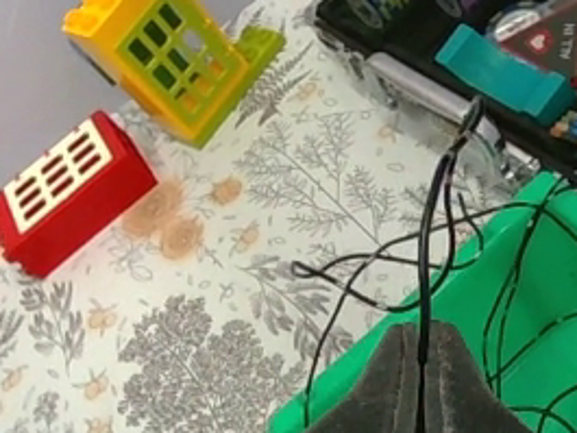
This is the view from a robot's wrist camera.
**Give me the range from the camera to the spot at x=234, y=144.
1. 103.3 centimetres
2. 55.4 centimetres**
2

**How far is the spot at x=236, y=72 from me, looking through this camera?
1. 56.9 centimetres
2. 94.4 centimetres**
1

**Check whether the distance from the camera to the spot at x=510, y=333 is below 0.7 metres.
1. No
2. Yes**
2

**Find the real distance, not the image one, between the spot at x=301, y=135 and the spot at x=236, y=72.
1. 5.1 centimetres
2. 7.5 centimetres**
2

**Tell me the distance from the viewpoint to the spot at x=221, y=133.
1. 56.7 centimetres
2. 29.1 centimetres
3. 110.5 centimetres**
1

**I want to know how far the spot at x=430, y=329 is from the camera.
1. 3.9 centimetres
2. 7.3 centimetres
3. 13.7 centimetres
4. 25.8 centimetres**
3

